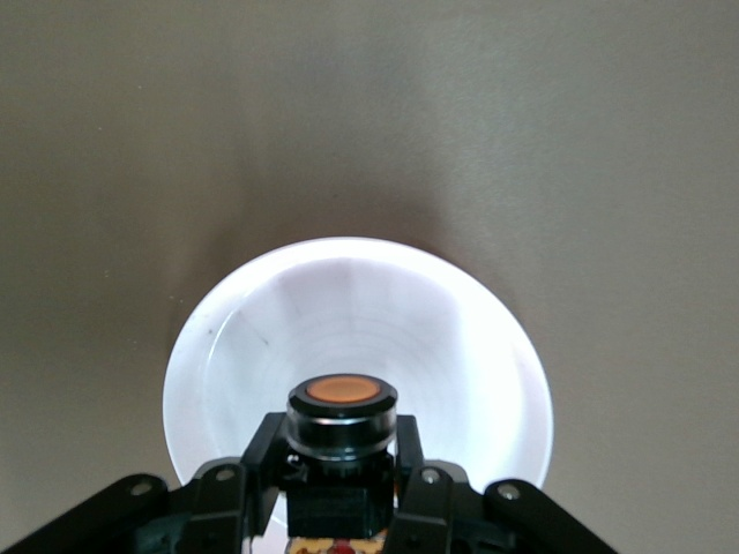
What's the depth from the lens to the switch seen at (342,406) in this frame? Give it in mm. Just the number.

131

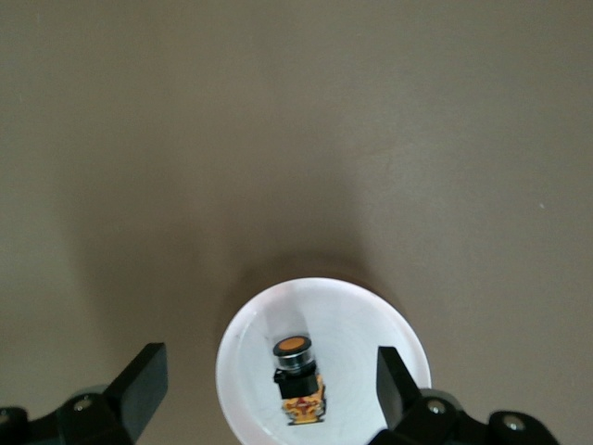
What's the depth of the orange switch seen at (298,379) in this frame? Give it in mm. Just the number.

294

